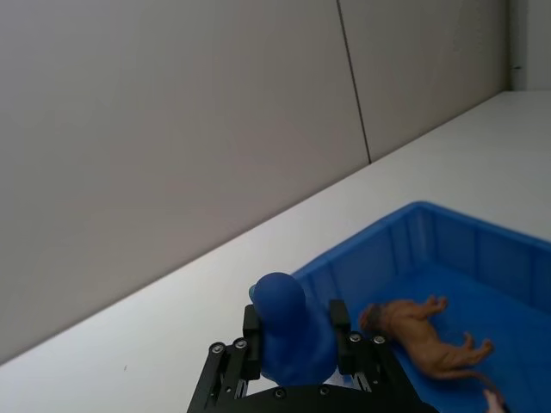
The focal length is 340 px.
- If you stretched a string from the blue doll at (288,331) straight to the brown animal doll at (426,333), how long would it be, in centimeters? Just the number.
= 15.4
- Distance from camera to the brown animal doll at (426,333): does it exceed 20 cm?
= yes
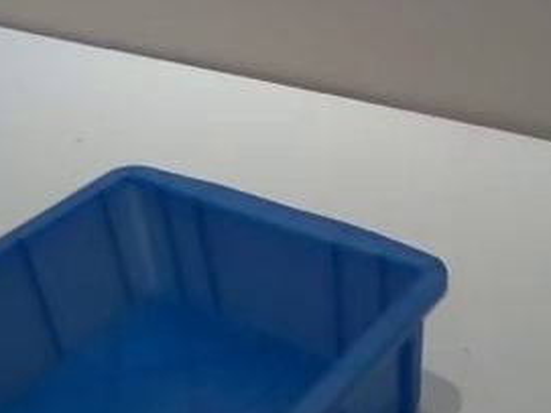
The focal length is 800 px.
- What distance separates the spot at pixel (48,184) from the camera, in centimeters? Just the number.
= 55.2
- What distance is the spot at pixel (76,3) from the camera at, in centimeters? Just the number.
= 75.7
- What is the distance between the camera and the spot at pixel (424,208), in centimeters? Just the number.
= 48.2
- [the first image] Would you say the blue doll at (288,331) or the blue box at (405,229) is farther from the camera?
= blue box
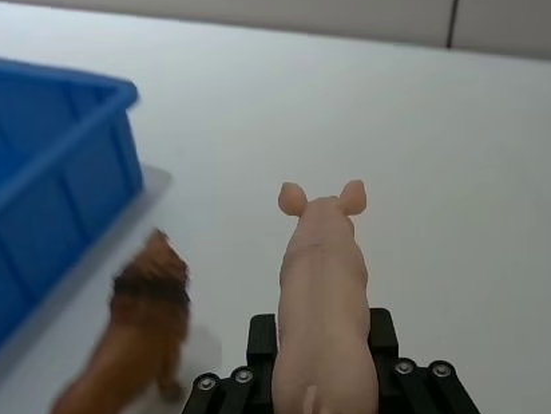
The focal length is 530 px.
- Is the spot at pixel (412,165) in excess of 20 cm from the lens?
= yes
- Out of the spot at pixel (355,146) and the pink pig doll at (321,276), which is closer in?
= pink pig doll at (321,276)
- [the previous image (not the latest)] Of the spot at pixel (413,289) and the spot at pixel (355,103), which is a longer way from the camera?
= spot at pixel (355,103)
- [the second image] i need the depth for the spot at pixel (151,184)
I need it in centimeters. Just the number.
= 38.9
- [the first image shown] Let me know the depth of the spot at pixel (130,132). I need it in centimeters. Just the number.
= 44.6
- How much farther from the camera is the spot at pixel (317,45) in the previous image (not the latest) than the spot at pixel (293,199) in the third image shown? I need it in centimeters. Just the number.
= 44.2
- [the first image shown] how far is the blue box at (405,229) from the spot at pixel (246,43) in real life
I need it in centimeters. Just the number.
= 34.5
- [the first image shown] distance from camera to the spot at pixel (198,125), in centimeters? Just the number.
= 48.8
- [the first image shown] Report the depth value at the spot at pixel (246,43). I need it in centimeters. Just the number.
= 49.2
